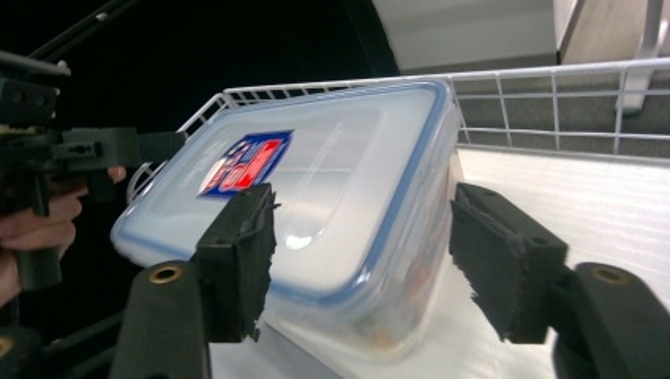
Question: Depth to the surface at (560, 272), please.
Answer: 7.2 cm.

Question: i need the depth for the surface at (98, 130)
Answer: 20.0 cm.

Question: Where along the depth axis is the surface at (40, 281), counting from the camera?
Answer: 24.8 cm.

